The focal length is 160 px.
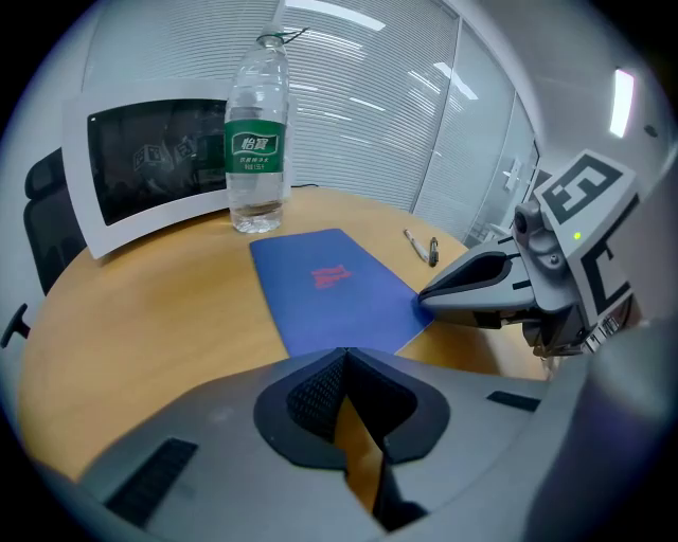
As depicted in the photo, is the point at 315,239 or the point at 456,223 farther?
the point at 456,223

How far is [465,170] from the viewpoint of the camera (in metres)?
1.082

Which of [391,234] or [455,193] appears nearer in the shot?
[391,234]

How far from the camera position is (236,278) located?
15.0 cm

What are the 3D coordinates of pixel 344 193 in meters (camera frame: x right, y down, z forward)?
(0.013, -0.337, 0.651)

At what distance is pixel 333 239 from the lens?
0.845ft

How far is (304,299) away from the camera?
0.478 ft

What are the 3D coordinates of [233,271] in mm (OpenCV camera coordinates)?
(-120, 1, 158)

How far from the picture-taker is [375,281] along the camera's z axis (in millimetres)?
187

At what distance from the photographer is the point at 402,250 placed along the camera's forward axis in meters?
0.274

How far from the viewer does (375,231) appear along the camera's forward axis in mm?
323

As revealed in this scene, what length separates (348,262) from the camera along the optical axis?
0.692 feet

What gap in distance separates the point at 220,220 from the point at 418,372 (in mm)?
362

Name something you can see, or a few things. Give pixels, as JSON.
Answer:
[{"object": "water bottle", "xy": [257, 138]}]

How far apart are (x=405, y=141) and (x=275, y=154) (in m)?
1.004

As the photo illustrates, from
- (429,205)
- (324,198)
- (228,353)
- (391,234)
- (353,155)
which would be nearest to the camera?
(228,353)

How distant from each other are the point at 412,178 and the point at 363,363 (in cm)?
123.1
